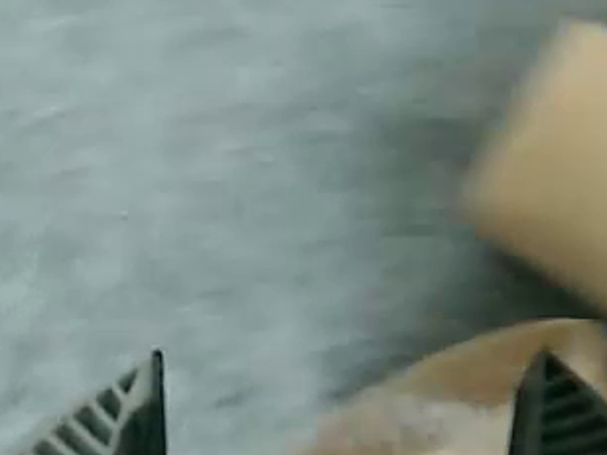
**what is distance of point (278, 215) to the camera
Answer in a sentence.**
The camera sees point (278, 215) at a depth of 232 millimetres.

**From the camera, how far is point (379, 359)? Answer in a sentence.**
The z-distance from the camera to point (379, 359) is 227 millimetres.

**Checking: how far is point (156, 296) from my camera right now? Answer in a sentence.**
From the lens, point (156, 296) is about 231 millimetres away.

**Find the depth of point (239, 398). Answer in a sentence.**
From where the picture was taken, point (239, 398) is about 229 millimetres away.

